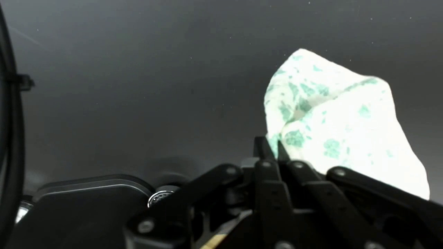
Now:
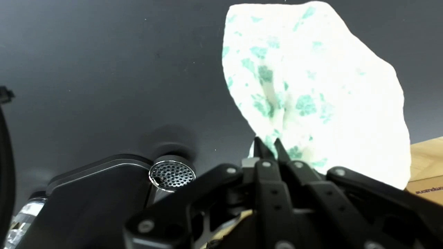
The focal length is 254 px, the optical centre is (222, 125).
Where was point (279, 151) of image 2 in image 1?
on the gripper
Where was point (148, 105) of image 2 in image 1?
[167, 133]
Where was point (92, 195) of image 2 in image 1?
[84, 212]
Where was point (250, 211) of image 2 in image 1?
moved
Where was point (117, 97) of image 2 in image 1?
[140, 119]
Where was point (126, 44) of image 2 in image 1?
[166, 74]
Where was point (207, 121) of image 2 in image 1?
[218, 160]
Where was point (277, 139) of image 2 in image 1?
moved
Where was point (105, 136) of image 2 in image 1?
[115, 153]
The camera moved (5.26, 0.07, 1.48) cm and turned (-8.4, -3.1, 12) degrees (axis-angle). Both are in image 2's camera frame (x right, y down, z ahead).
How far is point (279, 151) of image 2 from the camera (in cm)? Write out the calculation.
Match in image 1: it moves with the camera, so can't triangulate
Estimated depth ≈ 14.7 cm
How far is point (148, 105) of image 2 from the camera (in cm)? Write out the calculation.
Match in image 1: (167, 133)
Lens distortion: small
Without the rotation = (167, 133) rotated by (8.4, 3.1, -12) degrees = (180, 106)
Shift in x = 180 - 148 = 32 px
Pixels from centre = 180 - 222 = -42 px
Depth = (focal length × move right - pixels from centre × move ahead) / shift = (254 × 5.26 - (-42) × 1.48) / 32 = (1336.04 - (-62.16)) / 32 = 1398.2 / 32 = 43.7 cm
